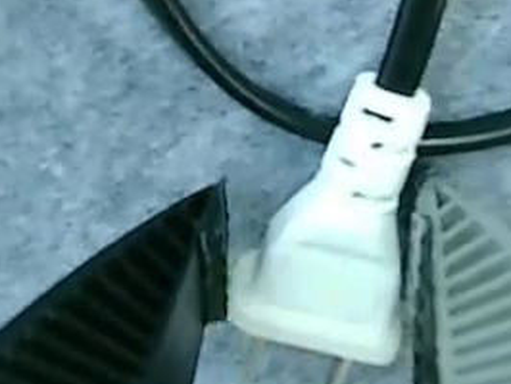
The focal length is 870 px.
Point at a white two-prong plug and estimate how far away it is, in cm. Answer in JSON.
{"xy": [321, 287], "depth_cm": 11.6}
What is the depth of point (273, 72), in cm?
11.4
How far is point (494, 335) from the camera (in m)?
0.093
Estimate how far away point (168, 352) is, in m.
0.100
